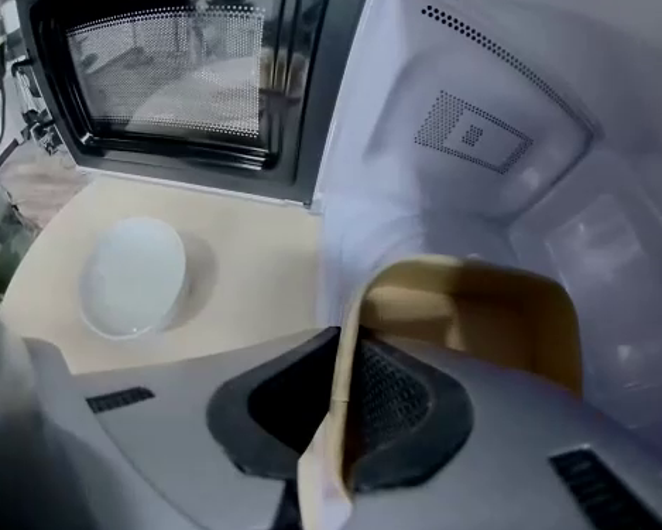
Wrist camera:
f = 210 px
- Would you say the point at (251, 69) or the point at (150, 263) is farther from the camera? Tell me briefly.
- The point at (150, 263), I'd say.
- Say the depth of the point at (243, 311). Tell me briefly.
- 8.1 inches.
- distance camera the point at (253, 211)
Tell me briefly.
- It's roughly 9.5 inches from the lens.
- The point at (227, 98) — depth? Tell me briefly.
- It's 5.9 inches away.
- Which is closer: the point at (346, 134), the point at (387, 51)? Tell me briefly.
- Closer: the point at (387, 51)
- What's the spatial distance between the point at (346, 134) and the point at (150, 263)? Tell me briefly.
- roughly 9.2 inches
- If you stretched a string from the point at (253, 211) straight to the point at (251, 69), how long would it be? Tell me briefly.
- Straight line: 5.9 inches.
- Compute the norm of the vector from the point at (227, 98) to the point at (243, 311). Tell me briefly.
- It's about 7.9 inches.
